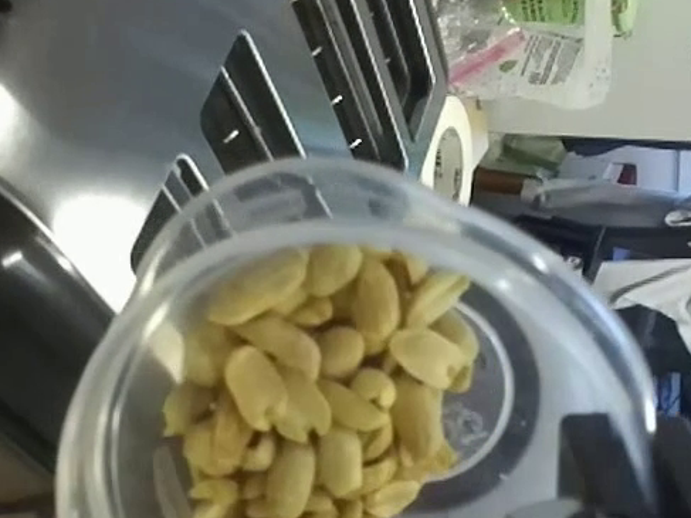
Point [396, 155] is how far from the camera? approximately 17.9 in
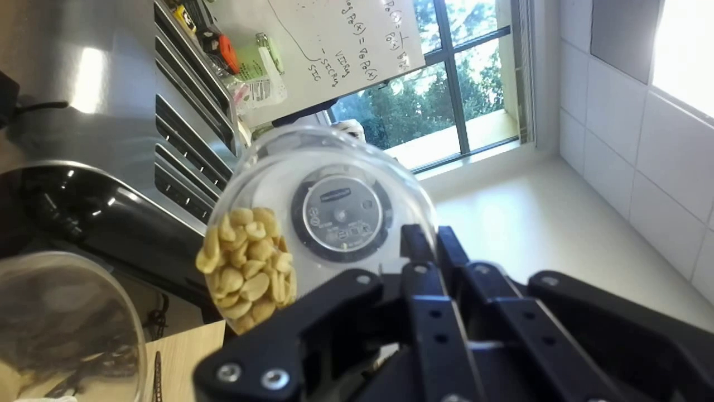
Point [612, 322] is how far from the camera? approximately 4.1 in
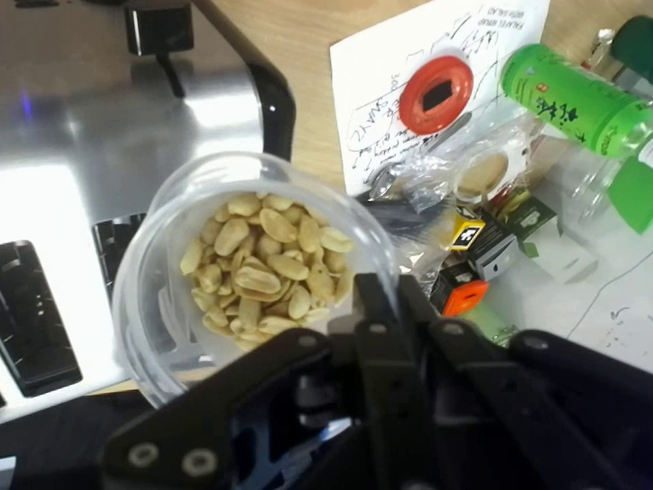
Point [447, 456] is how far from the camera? approximately 3.1 in
